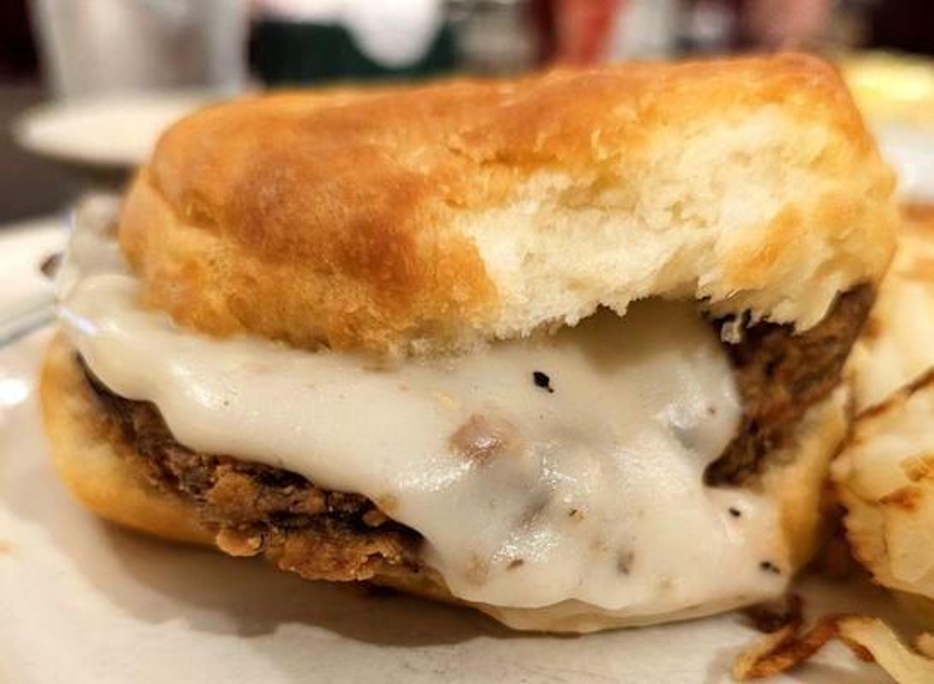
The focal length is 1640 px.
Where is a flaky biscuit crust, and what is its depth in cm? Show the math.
Location: (510, 206)
Opposite edges: (120, 233), (886, 178)
Span in the image = √((886 - 120)² + (233 - 178)²) = 768 px
Physical span ≈ 9.0 cm
Distance = focal length · physical span / span in the image = 1640 · 9.0 / 768 = 19.2 cm
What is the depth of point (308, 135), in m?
0.20
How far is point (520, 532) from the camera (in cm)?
18.4
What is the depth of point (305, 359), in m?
0.19
